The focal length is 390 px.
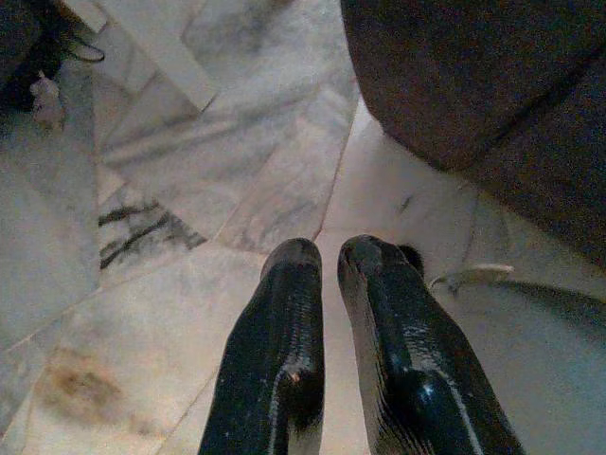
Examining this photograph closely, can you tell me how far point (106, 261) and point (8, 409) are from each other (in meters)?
0.319

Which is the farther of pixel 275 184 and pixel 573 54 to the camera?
pixel 275 184

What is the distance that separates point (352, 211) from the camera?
65.4 cm

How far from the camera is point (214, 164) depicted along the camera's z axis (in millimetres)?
708

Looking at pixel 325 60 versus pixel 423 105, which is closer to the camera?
pixel 423 105

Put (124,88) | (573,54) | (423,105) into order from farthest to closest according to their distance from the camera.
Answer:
(124,88)
(423,105)
(573,54)

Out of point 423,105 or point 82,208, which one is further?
point 82,208

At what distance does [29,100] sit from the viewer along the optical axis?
2.627ft

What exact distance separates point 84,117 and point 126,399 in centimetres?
56.8

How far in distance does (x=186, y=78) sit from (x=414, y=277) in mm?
663

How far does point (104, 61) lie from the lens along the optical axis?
80.3 centimetres

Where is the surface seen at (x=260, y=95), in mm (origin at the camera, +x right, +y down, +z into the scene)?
(-86, -247, 715)

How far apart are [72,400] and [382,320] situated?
80.9cm

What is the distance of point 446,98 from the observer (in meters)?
0.353

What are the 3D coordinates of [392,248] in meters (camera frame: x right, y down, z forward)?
(0.019, 0.005, 0.086)

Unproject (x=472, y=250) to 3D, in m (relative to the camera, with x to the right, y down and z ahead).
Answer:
(0.267, 0.038, 0.613)

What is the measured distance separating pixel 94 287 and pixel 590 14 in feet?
2.562

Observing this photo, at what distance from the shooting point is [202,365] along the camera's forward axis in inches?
25.79

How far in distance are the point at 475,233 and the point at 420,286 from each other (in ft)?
1.971

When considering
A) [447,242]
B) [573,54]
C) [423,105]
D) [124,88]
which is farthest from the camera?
[124,88]

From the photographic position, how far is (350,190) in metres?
0.661

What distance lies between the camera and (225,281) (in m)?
0.671

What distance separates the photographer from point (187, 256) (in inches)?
27.12
